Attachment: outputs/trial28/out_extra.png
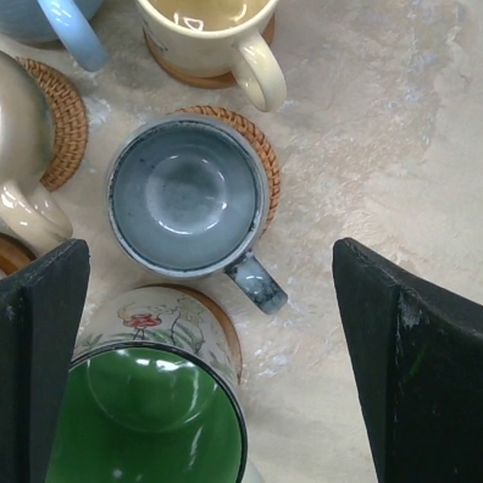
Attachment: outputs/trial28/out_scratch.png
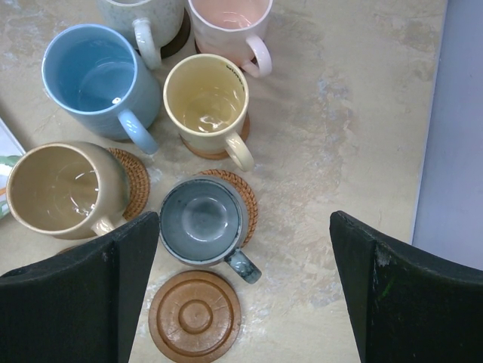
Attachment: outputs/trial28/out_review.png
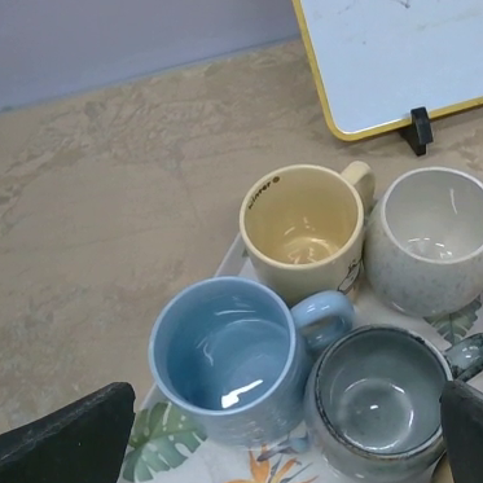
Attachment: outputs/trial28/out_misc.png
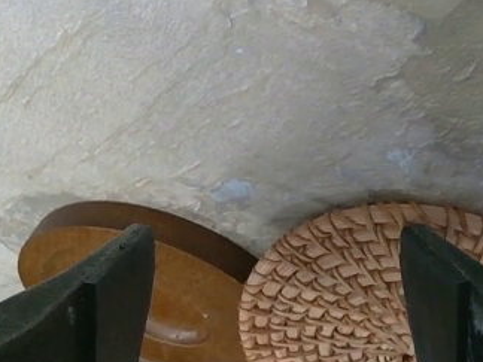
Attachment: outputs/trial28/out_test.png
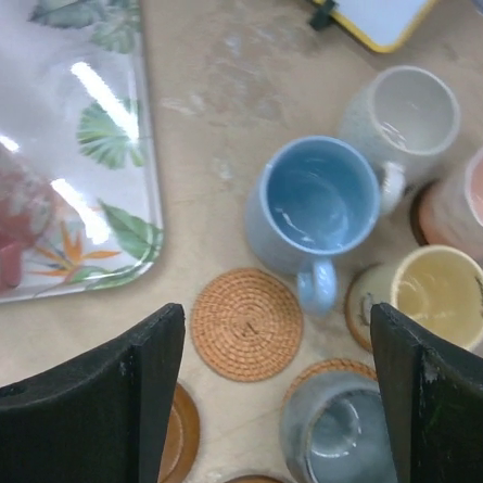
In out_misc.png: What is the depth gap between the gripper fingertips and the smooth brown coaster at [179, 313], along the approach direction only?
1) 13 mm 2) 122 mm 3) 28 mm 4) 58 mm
1)
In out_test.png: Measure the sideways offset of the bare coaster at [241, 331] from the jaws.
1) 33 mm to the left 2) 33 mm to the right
1)
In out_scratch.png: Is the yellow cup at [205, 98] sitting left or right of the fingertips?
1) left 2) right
1)
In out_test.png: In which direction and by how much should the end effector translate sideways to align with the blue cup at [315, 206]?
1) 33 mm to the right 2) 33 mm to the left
1)
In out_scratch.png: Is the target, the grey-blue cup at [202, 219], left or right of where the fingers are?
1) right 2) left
2)
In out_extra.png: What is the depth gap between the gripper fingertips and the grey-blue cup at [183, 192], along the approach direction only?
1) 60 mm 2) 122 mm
2)
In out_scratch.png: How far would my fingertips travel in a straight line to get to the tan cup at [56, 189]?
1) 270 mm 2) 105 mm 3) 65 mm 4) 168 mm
1)
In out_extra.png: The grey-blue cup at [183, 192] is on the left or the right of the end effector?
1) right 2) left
2)
